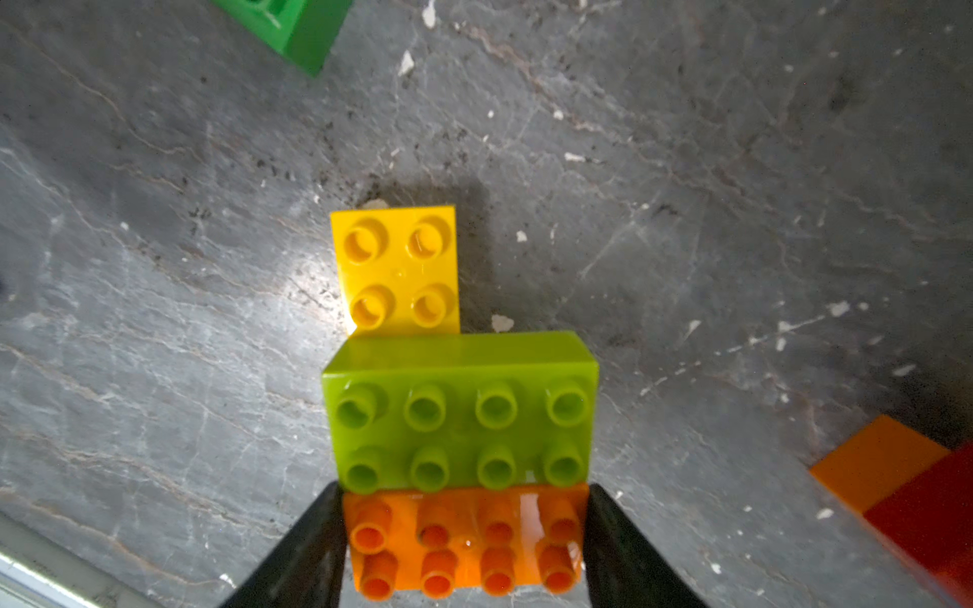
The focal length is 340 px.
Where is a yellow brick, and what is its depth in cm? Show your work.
Pixel: (398, 267)
Edge pixels: (338, 274), (457, 269)
Size in pixels = √((457 − 338)² + (274 − 269)²) = 119 px
Physical size ≈ 3.1 cm
Depth = focal length × physical size ÷ size in pixels = 340 × 3.1 ÷ 119 = 8.9 cm
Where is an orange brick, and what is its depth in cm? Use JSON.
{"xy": [462, 542], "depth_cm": 9.0}
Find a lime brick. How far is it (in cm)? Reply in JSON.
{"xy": [460, 410], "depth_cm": 8.2}
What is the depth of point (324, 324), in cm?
11.5
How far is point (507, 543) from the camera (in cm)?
8.7
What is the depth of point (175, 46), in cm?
9.2
